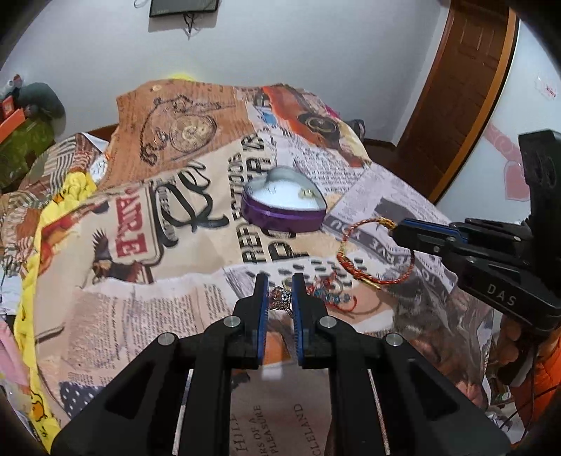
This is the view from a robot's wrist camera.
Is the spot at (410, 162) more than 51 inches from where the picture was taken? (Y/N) Y.
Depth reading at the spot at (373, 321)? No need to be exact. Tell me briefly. 6 inches from the camera.
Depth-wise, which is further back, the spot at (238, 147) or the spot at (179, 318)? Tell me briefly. the spot at (238, 147)
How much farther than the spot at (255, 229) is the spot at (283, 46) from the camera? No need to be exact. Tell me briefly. 32 inches behind.
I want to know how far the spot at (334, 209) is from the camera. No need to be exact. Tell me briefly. Around 12 inches.
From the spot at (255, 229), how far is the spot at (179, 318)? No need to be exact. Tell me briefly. Just about 5 inches.
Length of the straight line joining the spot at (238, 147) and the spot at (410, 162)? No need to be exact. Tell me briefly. Around 83 inches, point to point.
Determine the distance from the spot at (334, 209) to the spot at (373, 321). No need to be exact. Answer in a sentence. I get 7 inches.
